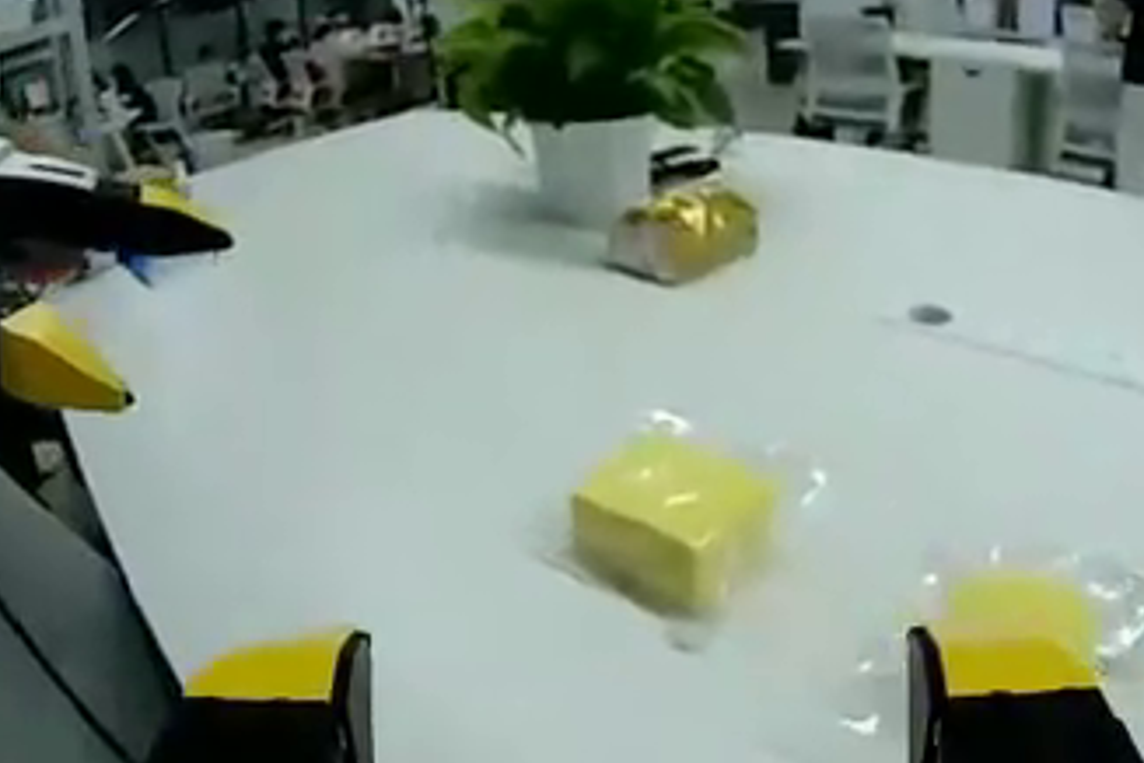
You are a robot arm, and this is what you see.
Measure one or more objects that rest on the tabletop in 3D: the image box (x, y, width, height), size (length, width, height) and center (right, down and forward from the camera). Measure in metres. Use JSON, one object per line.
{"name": "yellow wrapped snack cake", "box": [570, 434, 207, 182], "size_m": [0.083, 0.077, 0.041], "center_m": [0.053, 0.078, 0.372]}

